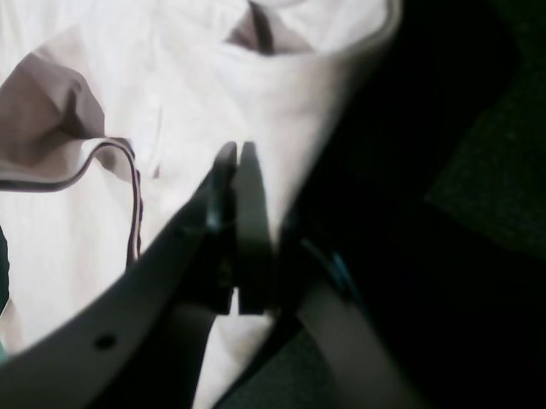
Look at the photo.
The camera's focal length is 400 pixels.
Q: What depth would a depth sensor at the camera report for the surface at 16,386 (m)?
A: 0.048m
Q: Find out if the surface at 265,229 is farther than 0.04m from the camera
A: yep
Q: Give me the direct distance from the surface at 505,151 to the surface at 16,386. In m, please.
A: 0.090m
